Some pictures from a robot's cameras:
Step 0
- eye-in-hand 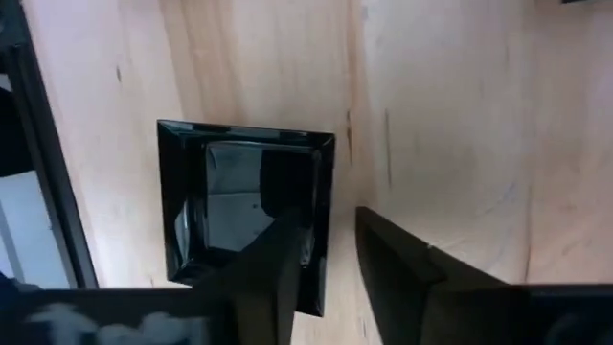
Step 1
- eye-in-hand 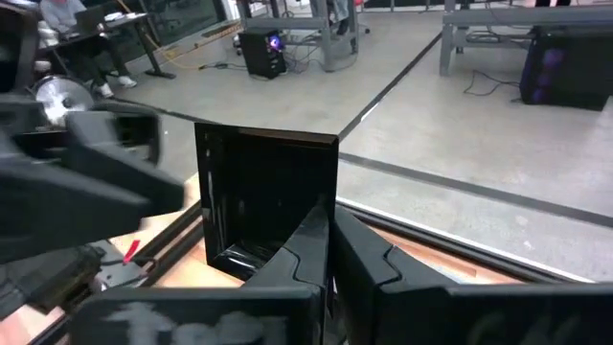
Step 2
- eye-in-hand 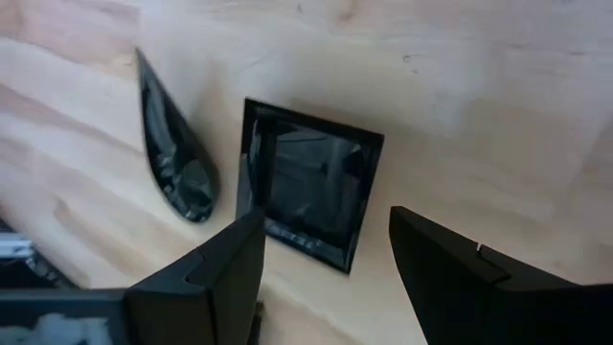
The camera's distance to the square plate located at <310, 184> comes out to 136 millimetres.
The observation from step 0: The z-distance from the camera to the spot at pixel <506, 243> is 95 millimetres.
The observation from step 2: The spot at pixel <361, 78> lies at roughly 123 millimetres from the camera.
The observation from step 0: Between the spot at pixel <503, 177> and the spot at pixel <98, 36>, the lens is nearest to the spot at pixel <503, 177>.
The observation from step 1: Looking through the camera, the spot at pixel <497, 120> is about 2181 millimetres away.
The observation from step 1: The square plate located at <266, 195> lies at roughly 129 millimetres from the camera.
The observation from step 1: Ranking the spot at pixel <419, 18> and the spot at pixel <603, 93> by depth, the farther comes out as the spot at pixel <419, 18>.
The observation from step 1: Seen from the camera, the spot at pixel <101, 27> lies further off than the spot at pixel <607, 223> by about 2381 millimetres.
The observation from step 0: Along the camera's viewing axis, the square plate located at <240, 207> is 107 millimetres out.
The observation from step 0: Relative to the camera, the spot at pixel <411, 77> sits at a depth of 92 millimetres.
